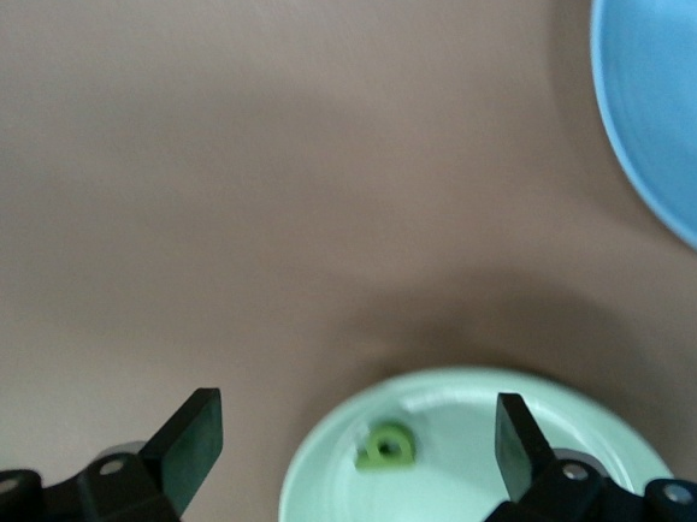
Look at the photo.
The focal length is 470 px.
- the green plate at column 453, row 485 forward distance from tips along the gripper's pointing direction: 71 mm
- axial distance tip to the blue plate at column 680, row 13: 30 mm
- TCP lateral offset to the green plate at column 453, row 485: right: 44 mm
